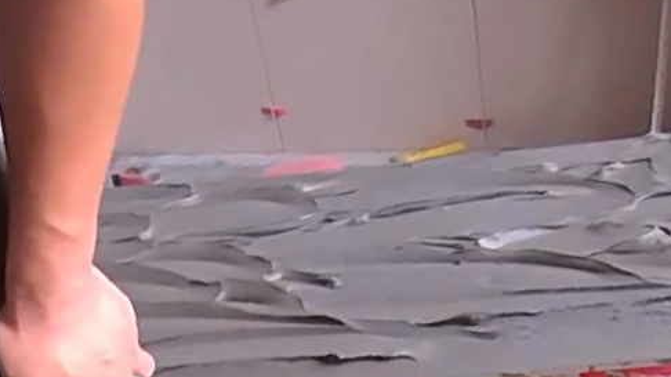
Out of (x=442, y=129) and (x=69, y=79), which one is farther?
(x=442, y=129)

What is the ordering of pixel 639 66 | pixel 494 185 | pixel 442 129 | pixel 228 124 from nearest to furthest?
pixel 494 185, pixel 639 66, pixel 442 129, pixel 228 124

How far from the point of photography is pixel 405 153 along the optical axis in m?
2.06

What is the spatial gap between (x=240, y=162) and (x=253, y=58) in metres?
0.33

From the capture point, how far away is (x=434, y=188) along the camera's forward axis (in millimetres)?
1050

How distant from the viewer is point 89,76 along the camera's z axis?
0.46 meters

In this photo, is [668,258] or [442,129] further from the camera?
[442,129]

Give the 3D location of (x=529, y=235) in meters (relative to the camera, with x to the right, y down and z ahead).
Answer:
(0.229, 0.055, 0.890)

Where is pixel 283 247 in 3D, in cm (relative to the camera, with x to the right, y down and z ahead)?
(-6.2, 7.4, 97.4)

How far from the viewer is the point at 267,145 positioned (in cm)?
216.4

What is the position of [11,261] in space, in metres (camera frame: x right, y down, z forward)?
(-0.198, 0.046, 0.508)

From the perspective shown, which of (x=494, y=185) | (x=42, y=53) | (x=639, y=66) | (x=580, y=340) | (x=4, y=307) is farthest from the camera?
(x=639, y=66)

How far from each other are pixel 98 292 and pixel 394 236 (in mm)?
458

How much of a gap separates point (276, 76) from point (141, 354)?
1.56 metres

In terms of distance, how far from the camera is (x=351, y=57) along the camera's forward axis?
6.585 ft

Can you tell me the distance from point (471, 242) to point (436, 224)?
7.5 centimetres

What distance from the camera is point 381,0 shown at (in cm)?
189.9

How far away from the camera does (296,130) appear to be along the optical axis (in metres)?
2.14

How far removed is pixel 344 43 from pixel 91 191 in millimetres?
1546

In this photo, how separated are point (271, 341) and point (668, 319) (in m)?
0.39

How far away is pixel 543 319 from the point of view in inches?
28.70

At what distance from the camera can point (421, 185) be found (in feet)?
3.49

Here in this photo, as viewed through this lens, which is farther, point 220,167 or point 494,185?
point 220,167
